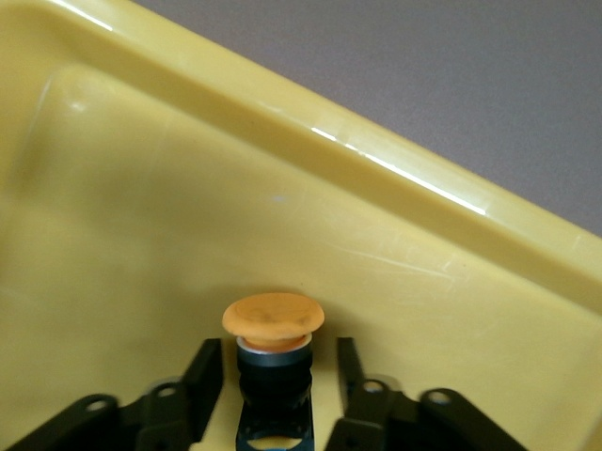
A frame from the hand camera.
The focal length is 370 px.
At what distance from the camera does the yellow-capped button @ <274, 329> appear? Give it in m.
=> 0.127 metres from the camera.
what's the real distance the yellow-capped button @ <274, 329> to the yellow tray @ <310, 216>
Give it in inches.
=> About 1.9 inches apart.
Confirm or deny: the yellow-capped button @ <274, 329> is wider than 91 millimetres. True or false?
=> False
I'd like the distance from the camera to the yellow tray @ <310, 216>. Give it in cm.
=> I'd say 15.3 centimetres.
